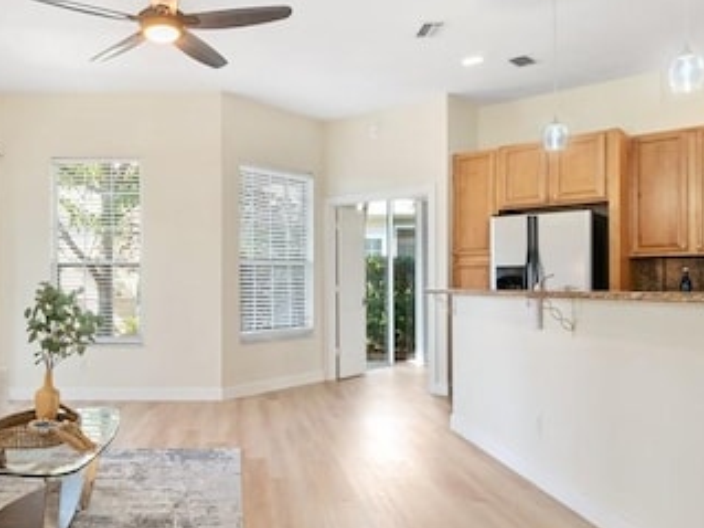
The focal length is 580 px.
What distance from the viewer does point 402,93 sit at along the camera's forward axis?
6364 mm

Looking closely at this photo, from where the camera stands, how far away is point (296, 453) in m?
4.03

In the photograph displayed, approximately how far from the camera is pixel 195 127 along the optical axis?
575 centimetres

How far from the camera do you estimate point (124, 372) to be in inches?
217

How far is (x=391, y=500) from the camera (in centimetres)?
327

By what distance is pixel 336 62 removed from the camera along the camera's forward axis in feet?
17.2

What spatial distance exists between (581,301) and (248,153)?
388 cm

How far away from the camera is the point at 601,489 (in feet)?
10.3

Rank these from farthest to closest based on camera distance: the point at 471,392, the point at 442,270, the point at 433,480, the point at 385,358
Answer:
the point at 385,358
the point at 442,270
the point at 471,392
the point at 433,480

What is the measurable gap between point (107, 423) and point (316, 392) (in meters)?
3.80

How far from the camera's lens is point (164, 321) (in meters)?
5.62

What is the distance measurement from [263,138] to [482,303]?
3.16 meters

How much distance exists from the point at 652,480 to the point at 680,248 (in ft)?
11.0

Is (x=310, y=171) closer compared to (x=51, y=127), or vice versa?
(x=51, y=127)

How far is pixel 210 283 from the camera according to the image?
5729mm

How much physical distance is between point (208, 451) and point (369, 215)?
562 centimetres

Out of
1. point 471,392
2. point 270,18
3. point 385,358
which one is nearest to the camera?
point 270,18

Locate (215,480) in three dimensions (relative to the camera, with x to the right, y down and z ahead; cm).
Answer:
(-83, 129, 332)

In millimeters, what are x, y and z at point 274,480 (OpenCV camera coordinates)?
(-488, 1314, 3447)

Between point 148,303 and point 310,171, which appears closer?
point 148,303

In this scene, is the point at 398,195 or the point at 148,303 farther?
the point at 398,195

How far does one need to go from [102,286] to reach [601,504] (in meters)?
4.57

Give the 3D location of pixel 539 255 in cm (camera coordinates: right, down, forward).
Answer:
(163, -6, 581)
